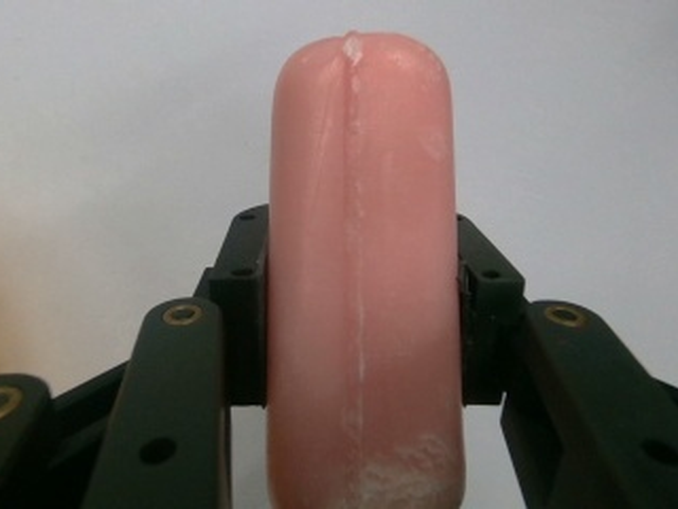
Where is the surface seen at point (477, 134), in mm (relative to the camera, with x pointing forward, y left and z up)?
(227, -67, 58)

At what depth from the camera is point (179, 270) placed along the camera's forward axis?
183 millimetres

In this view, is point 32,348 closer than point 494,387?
No

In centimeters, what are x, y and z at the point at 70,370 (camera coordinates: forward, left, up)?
(16.5, 9.9, -4.3)

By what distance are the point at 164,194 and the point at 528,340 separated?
16.3 cm

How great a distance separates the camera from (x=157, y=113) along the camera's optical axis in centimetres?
20.5

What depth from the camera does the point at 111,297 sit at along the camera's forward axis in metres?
0.175

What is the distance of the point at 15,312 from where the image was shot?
168mm

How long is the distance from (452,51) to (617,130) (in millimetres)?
94

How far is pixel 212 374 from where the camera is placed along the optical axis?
0.202ft

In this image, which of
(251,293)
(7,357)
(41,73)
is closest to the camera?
(251,293)

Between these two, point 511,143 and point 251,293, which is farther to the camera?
point 511,143

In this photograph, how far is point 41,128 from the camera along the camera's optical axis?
194mm

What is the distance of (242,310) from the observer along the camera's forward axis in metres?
0.077

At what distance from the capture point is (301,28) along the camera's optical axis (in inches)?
9.22

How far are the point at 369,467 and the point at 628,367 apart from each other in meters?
0.038

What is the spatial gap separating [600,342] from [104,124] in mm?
206
